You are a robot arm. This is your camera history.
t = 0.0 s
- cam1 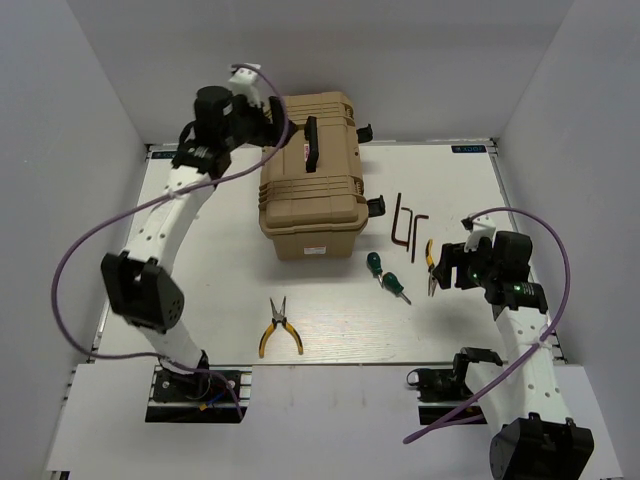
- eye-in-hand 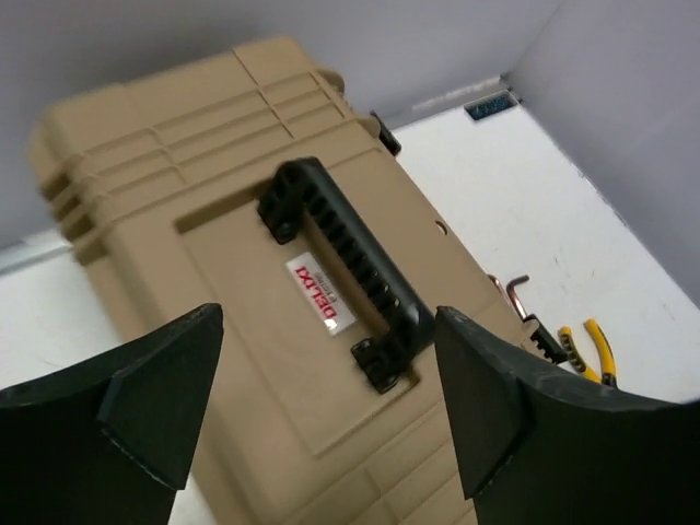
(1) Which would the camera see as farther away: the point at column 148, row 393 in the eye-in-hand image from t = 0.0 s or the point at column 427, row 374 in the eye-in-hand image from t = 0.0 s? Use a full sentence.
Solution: The point at column 427, row 374 in the eye-in-hand image from t = 0.0 s is the more distant one.
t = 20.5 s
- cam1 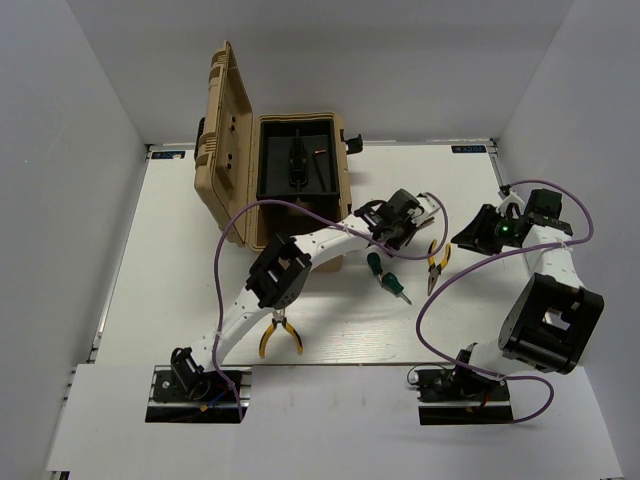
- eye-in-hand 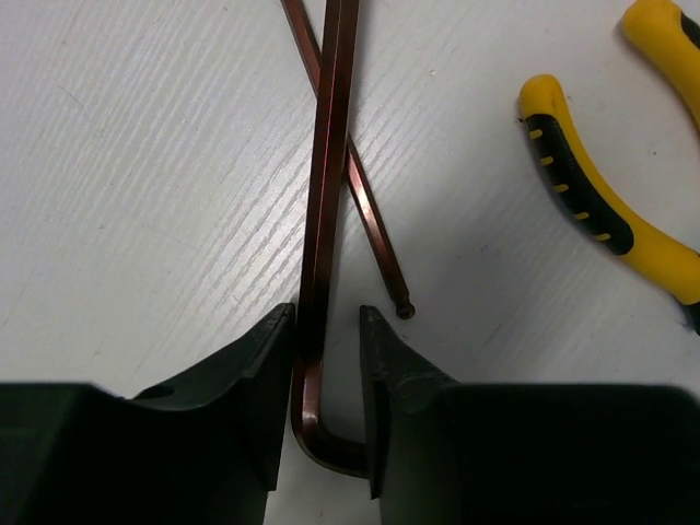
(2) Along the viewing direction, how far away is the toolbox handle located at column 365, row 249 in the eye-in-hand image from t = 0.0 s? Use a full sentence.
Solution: The camera is 9.4 inches from the toolbox handle located at column 365, row 249 in the eye-in-hand image from t = 0.0 s.
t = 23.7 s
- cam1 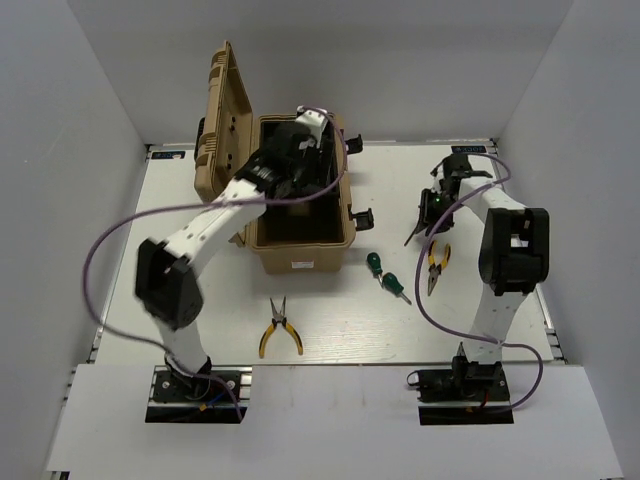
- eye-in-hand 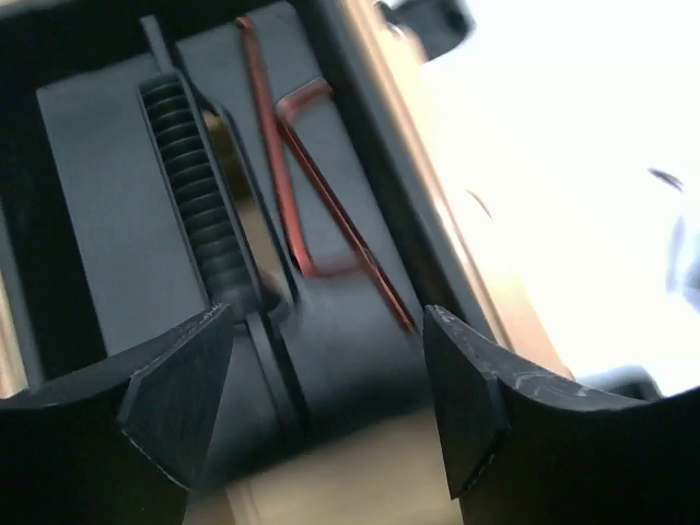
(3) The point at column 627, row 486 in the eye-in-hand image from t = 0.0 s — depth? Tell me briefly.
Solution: I'd estimate 2.1 inches.
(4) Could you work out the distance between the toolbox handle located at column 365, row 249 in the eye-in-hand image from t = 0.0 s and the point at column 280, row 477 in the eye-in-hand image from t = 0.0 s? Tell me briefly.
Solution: 5.1 inches or so.
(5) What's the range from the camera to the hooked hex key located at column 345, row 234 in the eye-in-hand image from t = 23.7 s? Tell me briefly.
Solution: About 9.8 inches from the camera.
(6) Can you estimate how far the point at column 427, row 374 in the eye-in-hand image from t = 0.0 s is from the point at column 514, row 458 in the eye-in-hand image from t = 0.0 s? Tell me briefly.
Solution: Approximately 7.3 inches.
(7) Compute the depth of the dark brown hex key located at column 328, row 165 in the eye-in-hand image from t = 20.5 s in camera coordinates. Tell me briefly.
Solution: I'd estimate 5.6 inches.
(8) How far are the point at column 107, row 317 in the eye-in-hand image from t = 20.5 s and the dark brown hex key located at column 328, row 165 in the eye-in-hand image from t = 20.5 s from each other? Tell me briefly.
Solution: 4.0 inches
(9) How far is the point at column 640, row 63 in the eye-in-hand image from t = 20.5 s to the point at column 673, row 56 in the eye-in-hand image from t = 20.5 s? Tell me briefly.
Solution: 0.4 inches
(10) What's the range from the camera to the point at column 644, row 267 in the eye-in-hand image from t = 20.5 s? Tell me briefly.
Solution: It's roughly 5.1 inches from the lens.
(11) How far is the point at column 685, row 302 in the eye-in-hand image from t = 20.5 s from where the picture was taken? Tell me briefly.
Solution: About 5.2 inches.
